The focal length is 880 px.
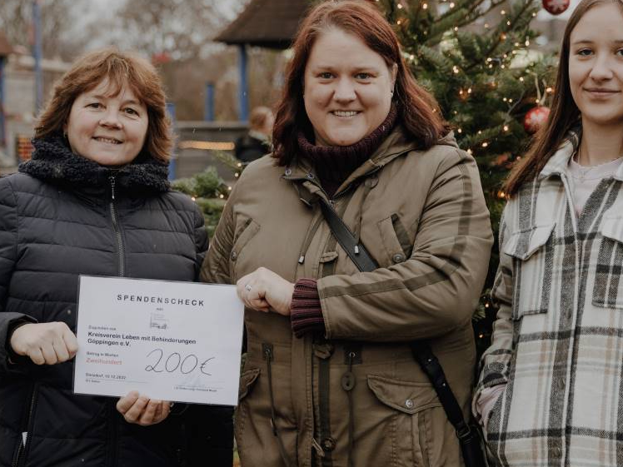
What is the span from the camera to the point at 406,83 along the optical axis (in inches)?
101

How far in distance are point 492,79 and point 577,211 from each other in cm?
158

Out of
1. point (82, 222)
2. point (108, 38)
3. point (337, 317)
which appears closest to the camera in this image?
point (337, 317)

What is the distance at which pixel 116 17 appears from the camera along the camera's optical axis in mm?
47112

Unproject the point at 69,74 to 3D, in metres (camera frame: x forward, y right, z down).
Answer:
(2.73, -0.75, -0.50)

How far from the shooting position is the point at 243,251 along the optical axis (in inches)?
99.1

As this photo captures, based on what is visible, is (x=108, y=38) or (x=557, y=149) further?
(x=108, y=38)

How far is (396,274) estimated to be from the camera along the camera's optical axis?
223cm

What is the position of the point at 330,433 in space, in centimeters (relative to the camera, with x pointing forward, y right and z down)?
(233, 5, 53)

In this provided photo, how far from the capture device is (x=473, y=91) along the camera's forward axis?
378 centimetres

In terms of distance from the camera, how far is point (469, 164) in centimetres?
246

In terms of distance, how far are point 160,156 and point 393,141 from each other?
2.76 feet

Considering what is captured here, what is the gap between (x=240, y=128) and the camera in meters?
13.6

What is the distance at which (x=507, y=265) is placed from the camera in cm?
251

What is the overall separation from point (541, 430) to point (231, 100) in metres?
28.4

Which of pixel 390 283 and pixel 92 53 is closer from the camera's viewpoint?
pixel 390 283

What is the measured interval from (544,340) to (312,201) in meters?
0.72

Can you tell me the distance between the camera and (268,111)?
882 cm

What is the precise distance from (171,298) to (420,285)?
0.71 meters

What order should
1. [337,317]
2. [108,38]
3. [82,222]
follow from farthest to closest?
[108,38]
[82,222]
[337,317]

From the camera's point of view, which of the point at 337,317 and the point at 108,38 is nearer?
the point at 337,317

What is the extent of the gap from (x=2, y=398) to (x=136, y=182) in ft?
2.44

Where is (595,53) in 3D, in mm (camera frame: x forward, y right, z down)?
(2296, 744, -471)
